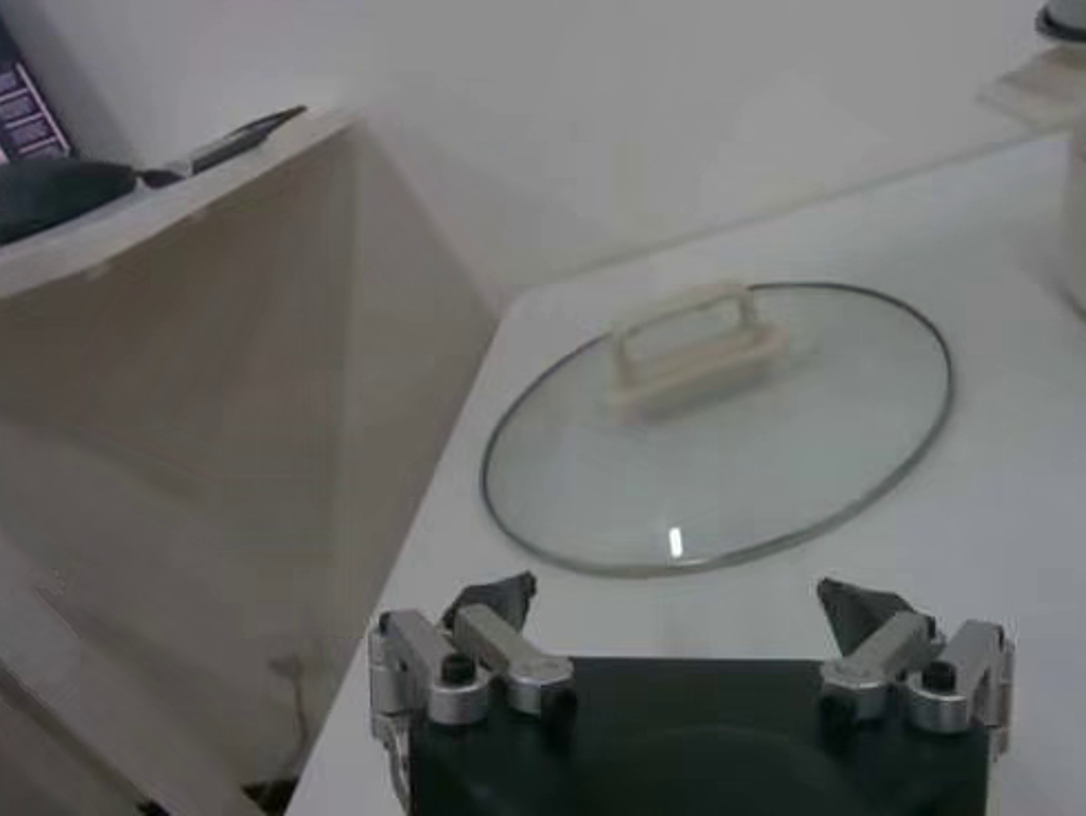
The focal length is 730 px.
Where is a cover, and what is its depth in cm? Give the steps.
Pixel: (719, 433)
Endpoints: (488, 508), (945, 344)
Span in the image = √((945 − 488)² + (508 − 344)²) = 486 px
Physical span ≈ 27.4 cm
Depth = focal length × physical span / span in the image = 730 × 27.4 / 486 = 41.2 cm
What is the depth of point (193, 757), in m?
0.984
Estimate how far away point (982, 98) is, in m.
0.346
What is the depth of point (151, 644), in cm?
99.7
